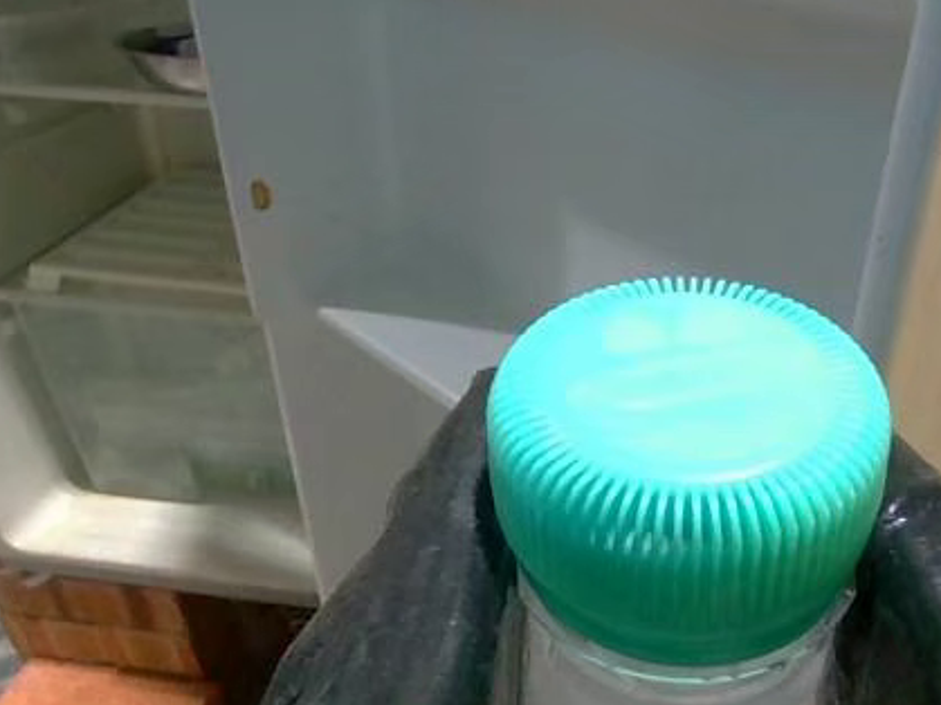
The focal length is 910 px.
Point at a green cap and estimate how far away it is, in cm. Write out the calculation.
Location: (688, 429)
Opposite edges: (487, 438), (877, 503)
Apparent size = sqrt((877 - 487)**2 + (503 - 438)**2) = 395 px
Physical size ~ 3.0 cm
Depth = focal length * physical size / apparent size = 910 * 3.0 / 395 = 6.9 cm
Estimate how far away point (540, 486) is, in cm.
6.6
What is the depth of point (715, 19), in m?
0.28
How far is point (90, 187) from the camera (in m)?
0.90
